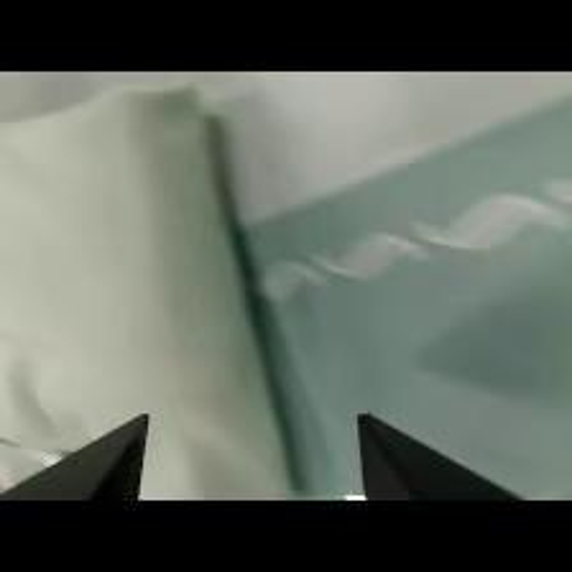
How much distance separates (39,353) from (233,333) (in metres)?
0.107

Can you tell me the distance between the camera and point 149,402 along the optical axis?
247mm

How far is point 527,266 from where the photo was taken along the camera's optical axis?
0.141 m

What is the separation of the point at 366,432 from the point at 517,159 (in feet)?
0.299

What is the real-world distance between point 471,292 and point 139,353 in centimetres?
14.0

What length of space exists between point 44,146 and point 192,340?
0.351ft

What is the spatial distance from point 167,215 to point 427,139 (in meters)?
0.104

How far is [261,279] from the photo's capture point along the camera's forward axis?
202mm

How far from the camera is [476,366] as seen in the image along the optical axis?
159 mm

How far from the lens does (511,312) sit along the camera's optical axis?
5.80 inches

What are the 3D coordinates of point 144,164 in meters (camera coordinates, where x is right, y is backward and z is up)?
(-0.039, -0.217, 0.057)

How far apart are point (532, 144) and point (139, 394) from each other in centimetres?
17.6

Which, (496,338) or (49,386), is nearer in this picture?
(496,338)

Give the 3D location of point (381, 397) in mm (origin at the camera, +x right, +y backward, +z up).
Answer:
(42, -185, -25)

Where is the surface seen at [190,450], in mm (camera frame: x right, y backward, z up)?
(-24, -242, -55)

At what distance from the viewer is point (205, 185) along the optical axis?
20.3cm

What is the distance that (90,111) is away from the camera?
0.227m

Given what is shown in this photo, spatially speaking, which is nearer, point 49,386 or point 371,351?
point 371,351

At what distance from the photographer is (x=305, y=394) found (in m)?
0.210

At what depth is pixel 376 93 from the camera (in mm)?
152

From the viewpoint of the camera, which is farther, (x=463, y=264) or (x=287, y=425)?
(x=287, y=425)
